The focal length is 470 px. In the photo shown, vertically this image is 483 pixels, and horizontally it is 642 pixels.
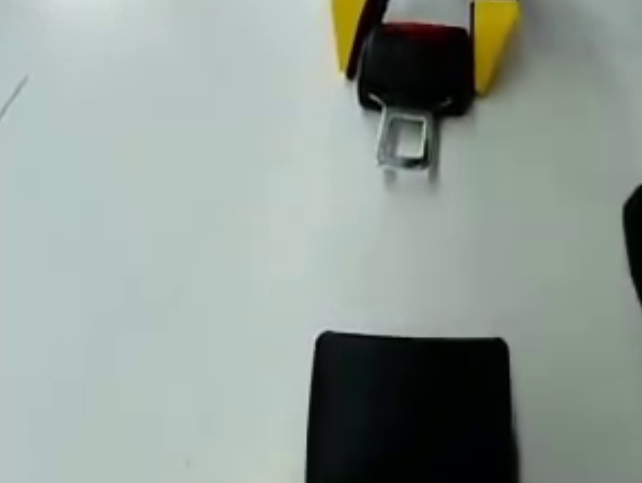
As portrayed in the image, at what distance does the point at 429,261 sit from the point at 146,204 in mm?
125

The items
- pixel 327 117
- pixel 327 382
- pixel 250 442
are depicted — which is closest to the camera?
pixel 327 382

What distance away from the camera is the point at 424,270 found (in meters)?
0.159

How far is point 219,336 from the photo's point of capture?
157 mm

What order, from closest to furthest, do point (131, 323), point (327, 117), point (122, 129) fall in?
point (131, 323), point (327, 117), point (122, 129)

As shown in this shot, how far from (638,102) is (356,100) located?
14.7 centimetres

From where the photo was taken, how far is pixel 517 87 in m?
0.208

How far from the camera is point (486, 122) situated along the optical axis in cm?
19.6

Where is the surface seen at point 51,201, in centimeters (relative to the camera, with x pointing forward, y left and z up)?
(21.4, 14.1, 2.3)

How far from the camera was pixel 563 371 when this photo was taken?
13.0 centimetres

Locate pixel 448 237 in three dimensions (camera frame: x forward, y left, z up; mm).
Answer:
(165, -46, 2)

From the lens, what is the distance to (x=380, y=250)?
6.55 inches

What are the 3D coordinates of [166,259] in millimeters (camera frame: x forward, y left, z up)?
(180, 62, -6)

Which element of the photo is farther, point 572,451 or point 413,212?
point 413,212

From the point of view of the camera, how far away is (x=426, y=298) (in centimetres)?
15.3

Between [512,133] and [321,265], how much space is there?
0.341ft

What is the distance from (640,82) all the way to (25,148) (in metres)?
0.365

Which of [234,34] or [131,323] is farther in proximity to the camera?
[234,34]

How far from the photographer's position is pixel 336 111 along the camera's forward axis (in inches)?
8.35

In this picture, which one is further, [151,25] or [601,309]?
[151,25]

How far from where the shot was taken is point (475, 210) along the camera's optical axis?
0.558 feet

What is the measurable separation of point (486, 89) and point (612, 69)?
0.083 m

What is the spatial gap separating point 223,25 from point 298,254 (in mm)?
193
